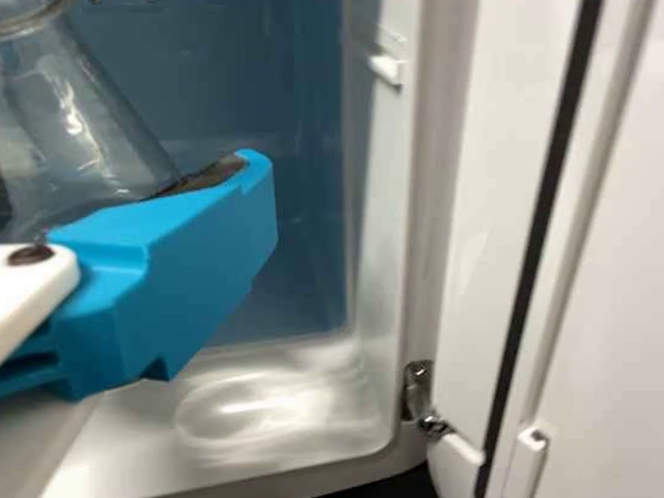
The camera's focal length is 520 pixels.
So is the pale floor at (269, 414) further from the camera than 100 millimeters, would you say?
yep
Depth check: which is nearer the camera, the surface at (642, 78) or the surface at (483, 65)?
surface at (642, 78)
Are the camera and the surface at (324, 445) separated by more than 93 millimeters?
yep
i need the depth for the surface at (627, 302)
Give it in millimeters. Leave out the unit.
112
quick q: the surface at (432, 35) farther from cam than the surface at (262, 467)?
nope
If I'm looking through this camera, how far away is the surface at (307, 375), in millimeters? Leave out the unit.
235
